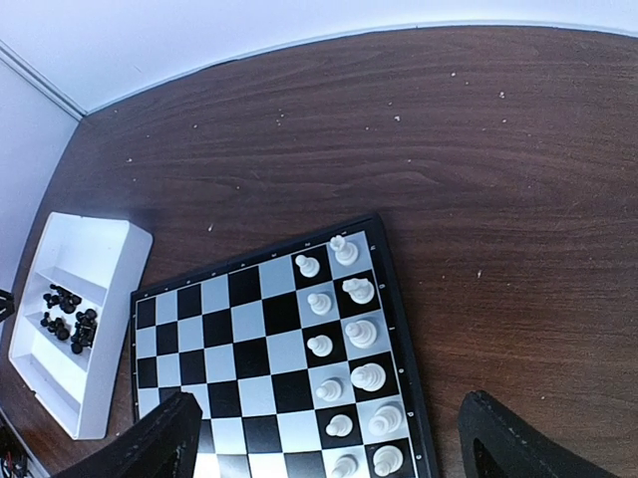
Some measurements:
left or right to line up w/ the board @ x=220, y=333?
left
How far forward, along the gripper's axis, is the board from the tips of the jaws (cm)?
15.6 cm
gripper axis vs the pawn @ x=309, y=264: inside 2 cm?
no
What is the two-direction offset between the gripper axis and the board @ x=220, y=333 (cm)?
left: 9.1 cm, down: 10.0 cm
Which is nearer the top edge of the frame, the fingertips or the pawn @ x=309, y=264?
the pawn @ x=309, y=264
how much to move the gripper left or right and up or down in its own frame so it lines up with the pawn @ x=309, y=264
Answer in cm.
left: 1.3 cm, down: 3.6 cm
